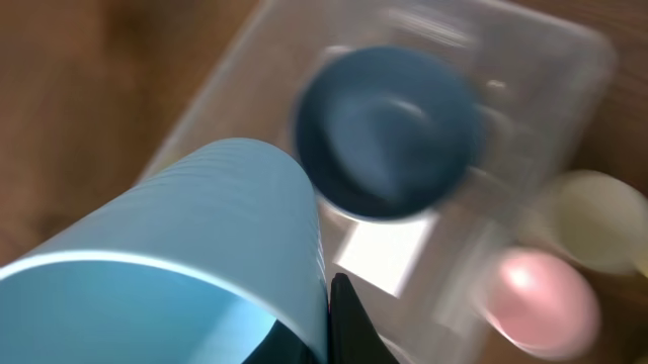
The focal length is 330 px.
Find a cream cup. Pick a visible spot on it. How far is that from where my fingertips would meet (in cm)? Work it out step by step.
Where the fingertips would meet: at (320, 301), depth ≈ 9.5 cm
Cream cup: at (597, 228), depth ≈ 27.3 cm
Ahead = object depth - fingertip depth = 27.3 - 9.5 = 17.8 cm
Right of the fingertips ≈ 23.3 cm
Down from the fingertips ≈ 0.5 cm
Straight-line distance = sqrt(ahead^2 + right^2 + down^2) = sqrt(17.8^2 + 23.3^2 + 0.5^2) = 29.3 cm
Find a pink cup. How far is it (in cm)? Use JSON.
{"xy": [536, 293], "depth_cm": 27.3}
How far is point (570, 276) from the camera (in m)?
0.260
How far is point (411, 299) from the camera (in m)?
0.340
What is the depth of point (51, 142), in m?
0.454
